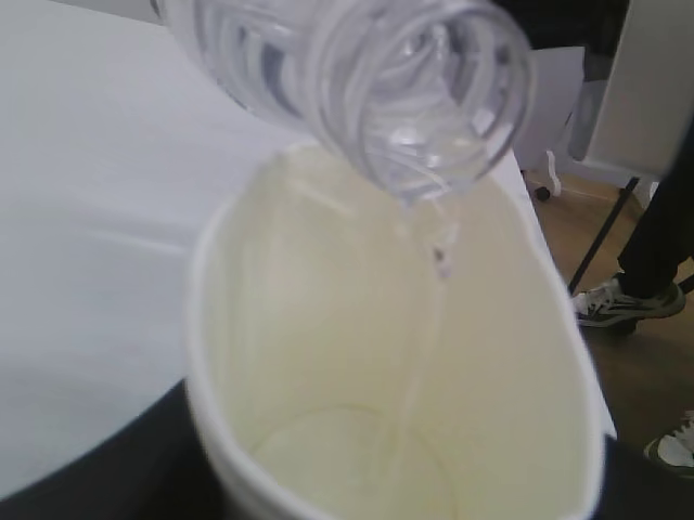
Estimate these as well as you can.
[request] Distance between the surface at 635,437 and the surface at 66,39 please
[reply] 1.277 m.
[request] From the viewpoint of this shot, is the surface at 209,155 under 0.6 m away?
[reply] Yes.
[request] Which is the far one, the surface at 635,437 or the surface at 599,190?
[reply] The surface at 599,190.
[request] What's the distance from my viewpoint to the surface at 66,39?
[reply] 0.442 m.
